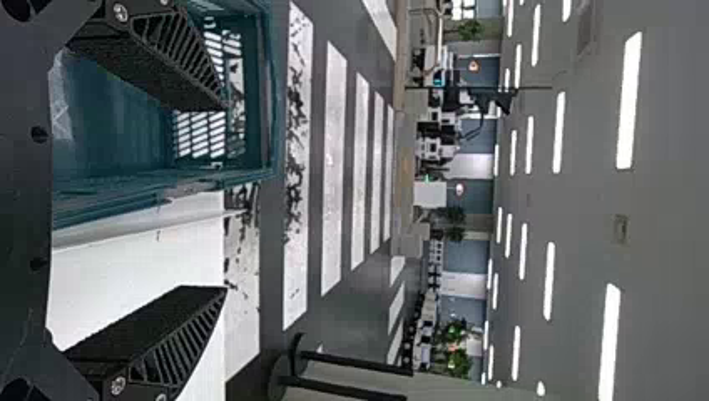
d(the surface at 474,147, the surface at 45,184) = 49 feet
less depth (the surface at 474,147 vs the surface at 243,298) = The surface at 243,298
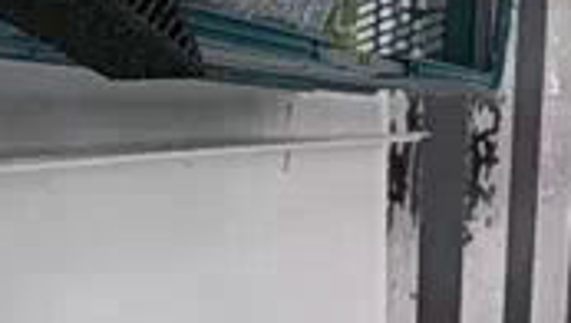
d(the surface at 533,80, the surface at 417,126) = 3 feet
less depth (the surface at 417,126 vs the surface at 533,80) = The surface at 417,126
